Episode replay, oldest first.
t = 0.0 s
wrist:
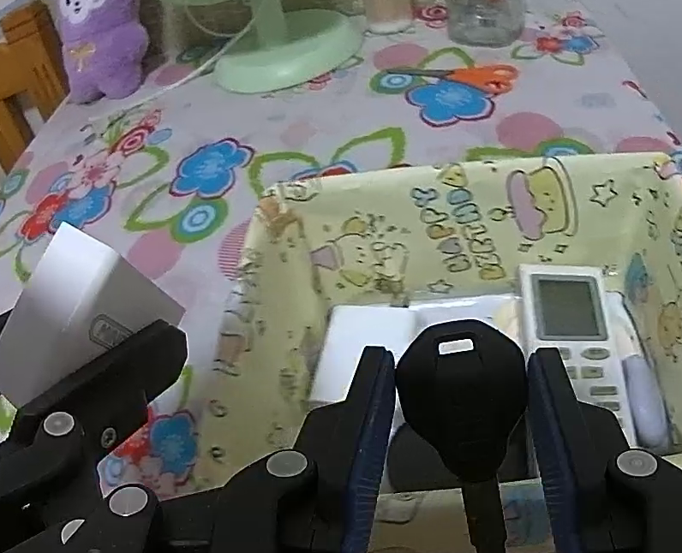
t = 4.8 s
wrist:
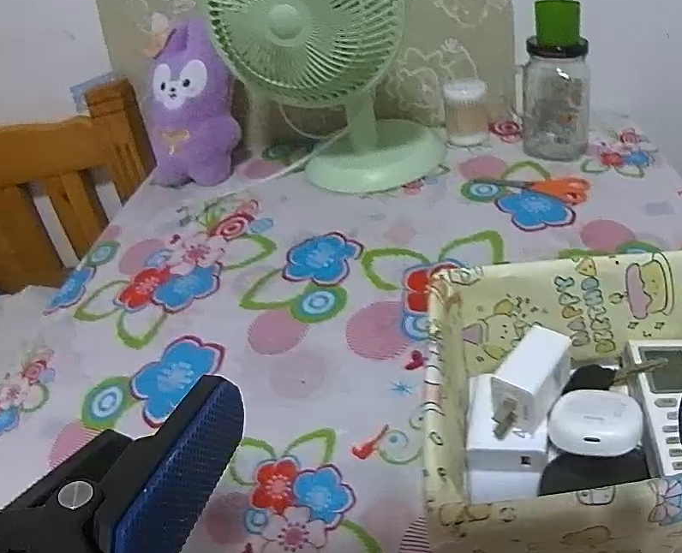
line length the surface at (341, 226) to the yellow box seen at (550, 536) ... 40.7 centimetres
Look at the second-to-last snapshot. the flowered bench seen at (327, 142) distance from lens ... 43.2 centimetres
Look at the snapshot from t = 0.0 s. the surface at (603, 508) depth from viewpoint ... 6.8 centimetres
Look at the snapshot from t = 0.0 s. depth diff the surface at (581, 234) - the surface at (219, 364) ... 5.3 centimetres
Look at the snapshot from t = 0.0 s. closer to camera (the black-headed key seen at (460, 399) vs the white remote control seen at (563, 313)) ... the black-headed key
